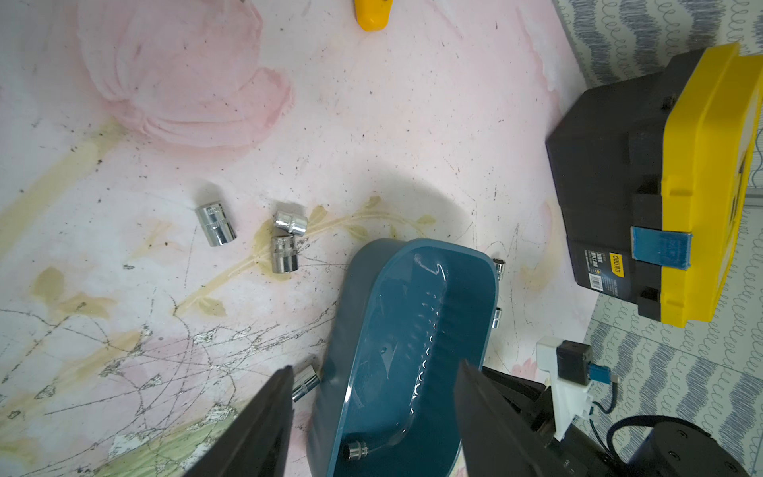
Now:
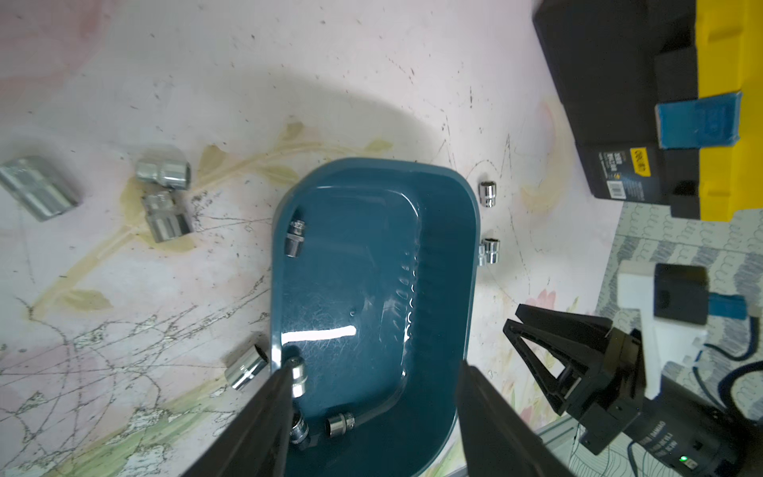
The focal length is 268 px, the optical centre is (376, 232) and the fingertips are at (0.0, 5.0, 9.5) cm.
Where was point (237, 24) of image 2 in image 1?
[356, 126]
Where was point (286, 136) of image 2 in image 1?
[367, 205]
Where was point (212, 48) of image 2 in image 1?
[337, 140]
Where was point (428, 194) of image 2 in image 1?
[460, 266]
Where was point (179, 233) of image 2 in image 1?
[291, 270]
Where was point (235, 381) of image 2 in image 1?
[294, 393]
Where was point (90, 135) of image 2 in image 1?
[251, 189]
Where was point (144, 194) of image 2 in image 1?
[272, 235]
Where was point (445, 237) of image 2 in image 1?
[466, 302]
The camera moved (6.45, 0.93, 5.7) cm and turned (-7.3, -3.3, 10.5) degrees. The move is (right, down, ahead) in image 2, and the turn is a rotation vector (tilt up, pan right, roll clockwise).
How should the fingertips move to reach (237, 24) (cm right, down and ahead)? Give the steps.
Match in image 1: (356, 126)
Lens distortion: small
Without the rotation = (356, 126) rotated by (7.3, 3.3, -10.5) degrees = (347, 89)
Disparity in x = 347 - 237 = 110 px
Pixels from centre = 347 - 376 = -29 px
Depth = (focal length * move right - pixels from centre * move ahead) / disparity = (268 * 6.45 - (-29) * 5.7) / 110 = (1728.6 - (-165.3)) / 110 = 1893.9 / 110 = 17.2 cm
Right of the camera: about -8.8 cm
Down from the camera: about -12.4 cm
From the fingertips = (right, down, depth) - fingertips = (-8.8, -12.4, 17.2) - (0.0, 5.0, 9.5) = (-8.8, -17.4, 7.7) cm
Between the fingers? no
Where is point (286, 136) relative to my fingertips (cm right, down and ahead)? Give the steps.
Match in image 1: (367, 205)
Lens distortion: small
Without the rotation = (367, 205) rotated by (7.3, 3.3, -10.5) degrees = (374, 171)
Disparity in x = 374 - 286 = 88 px
Pixels from centre = 374 - 376 = -2 px
Depth = (focal length * move right - pixels from centre * move ahead) / disparity = (268 * 6.45 - (-2) * 5.7) / 88 = (1728.6 - (-11.4)) / 88 = 1740 / 88 = 19.8 cm
Right of the camera: about -6.6 cm
Down from the camera: about -6.6 cm
From the fingertips = (right, down, depth) - fingertips = (-6.6, -6.6, 19.8) - (0.0, 5.0, 9.5) = (-6.6, -11.6, 10.3) cm
Between the fingers? no
